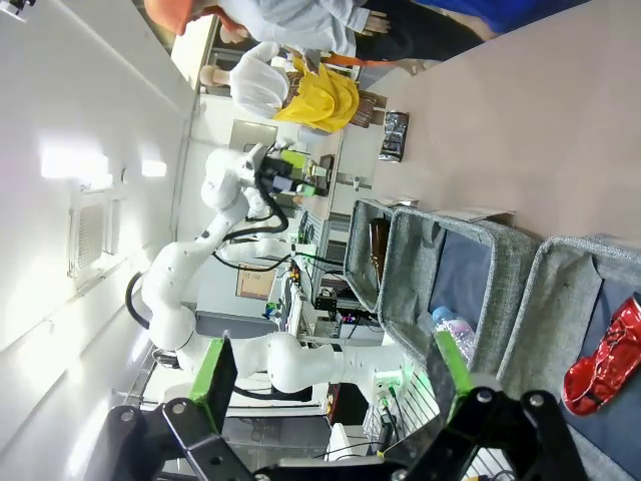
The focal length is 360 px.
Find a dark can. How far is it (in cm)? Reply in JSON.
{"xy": [393, 135], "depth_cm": 88.3}
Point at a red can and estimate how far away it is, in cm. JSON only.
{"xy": [606, 362], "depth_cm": 23.8}
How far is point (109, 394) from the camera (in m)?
3.339
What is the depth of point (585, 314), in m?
0.309
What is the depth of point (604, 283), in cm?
29.1
